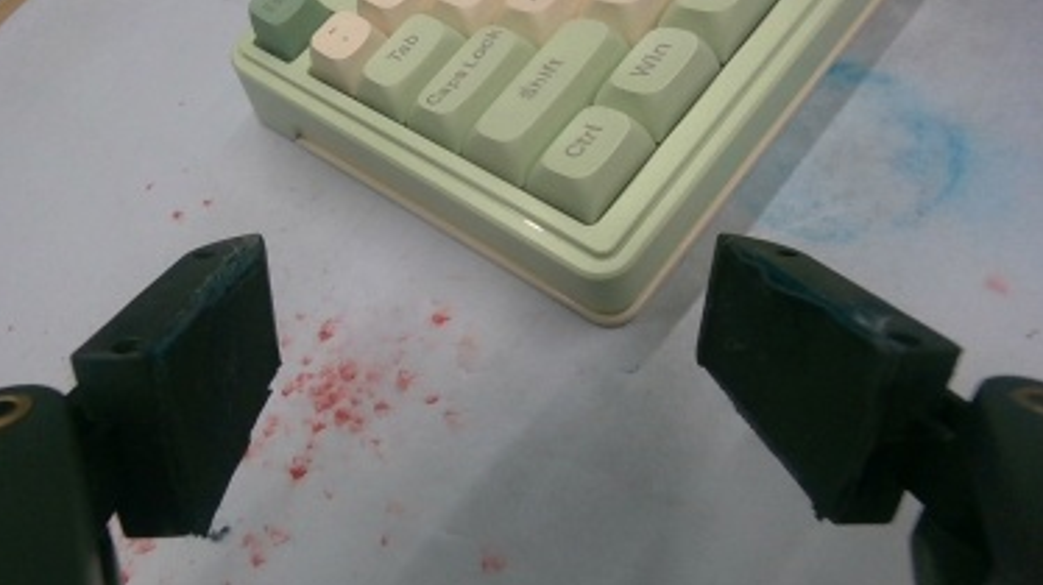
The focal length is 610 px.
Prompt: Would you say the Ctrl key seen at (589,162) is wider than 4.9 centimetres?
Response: no

